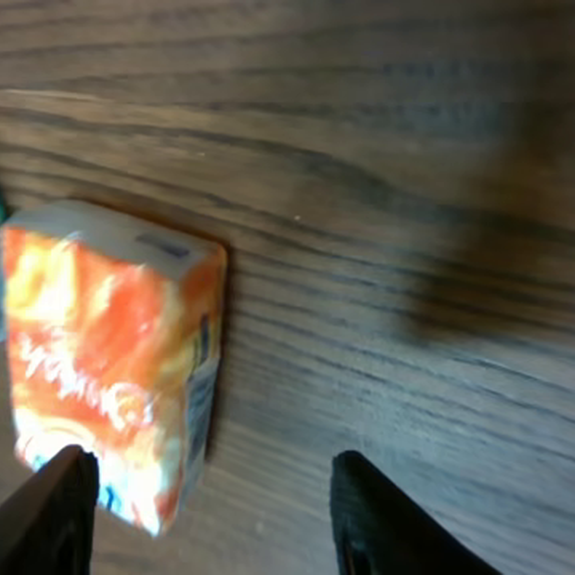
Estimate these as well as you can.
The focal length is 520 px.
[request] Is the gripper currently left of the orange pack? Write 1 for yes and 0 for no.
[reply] 0
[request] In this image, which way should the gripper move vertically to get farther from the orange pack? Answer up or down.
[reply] down
